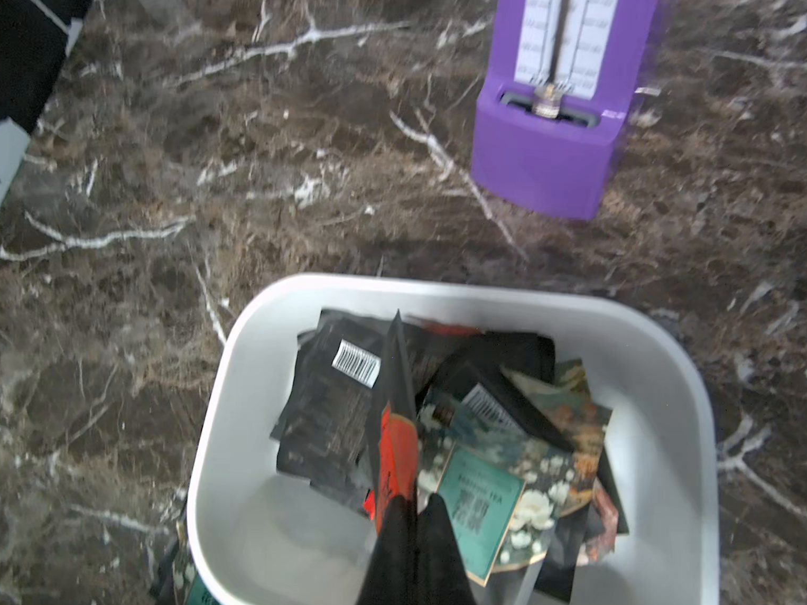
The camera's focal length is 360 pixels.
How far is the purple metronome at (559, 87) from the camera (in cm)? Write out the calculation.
Physical size ≈ 7.7 cm
Opposite edges: (486, 73), (631, 102)
Size in pixels = √((631 − 486)² + (102 − 73)²) = 148 px
Distance from the camera = focal length × physical size ÷ size in pixels = 360 × 7.7 ÷ 148 = 18.7 cm
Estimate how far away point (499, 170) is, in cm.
23.7
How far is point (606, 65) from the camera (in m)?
0.167
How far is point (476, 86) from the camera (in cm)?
28.9
